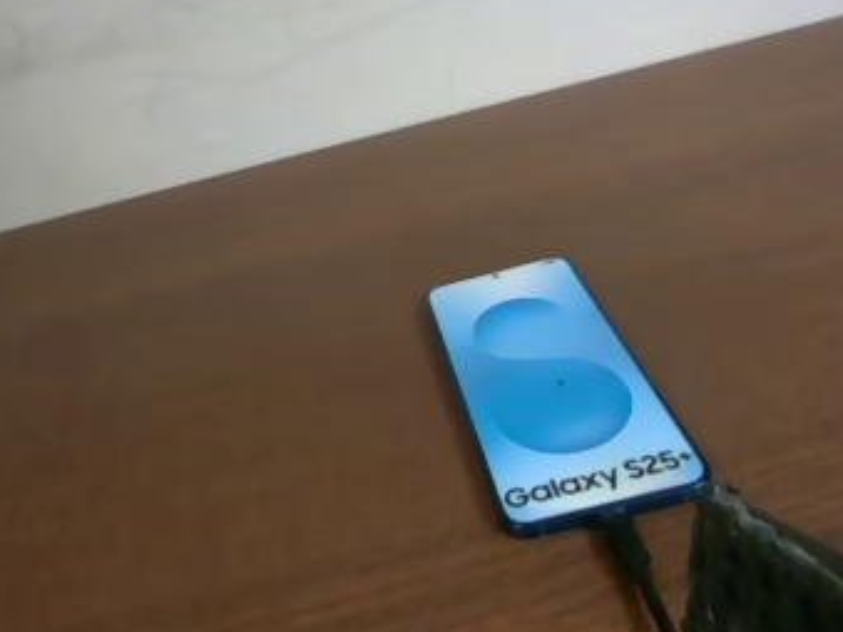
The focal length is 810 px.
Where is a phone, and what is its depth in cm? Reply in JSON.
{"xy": [590, 454], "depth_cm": 30.3}
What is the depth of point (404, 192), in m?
0.54
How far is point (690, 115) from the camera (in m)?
0.53
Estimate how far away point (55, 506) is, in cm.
36.2
